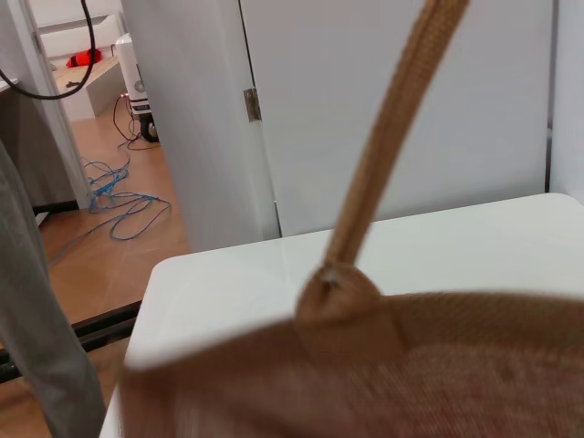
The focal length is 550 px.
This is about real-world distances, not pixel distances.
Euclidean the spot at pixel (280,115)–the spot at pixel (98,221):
86 in.
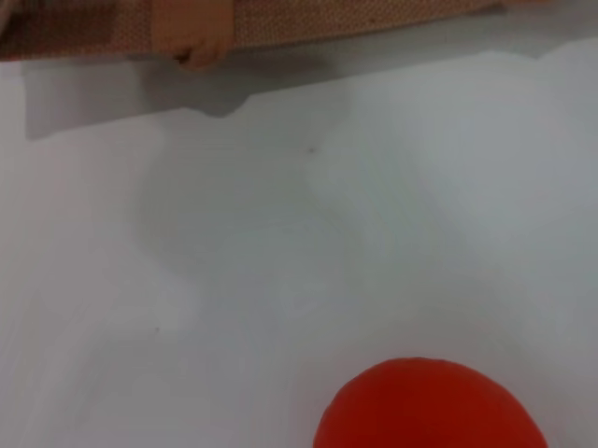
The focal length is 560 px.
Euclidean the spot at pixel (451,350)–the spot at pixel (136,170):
7 in.
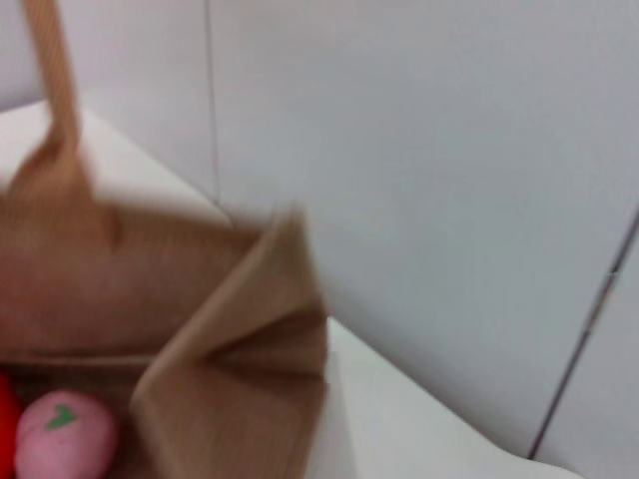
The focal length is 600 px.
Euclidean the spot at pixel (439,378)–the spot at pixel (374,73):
10 in.
